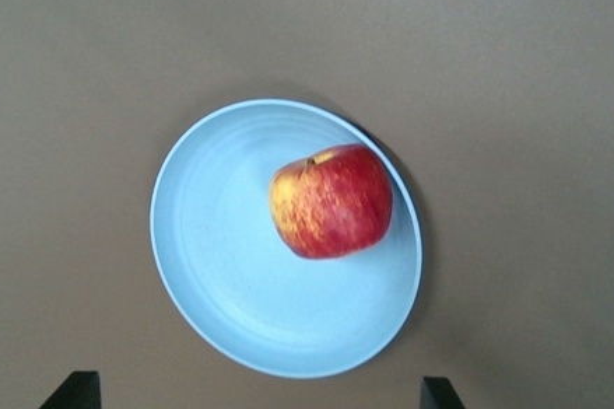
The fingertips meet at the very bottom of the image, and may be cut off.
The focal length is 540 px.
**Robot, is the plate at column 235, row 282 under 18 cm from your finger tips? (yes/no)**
no

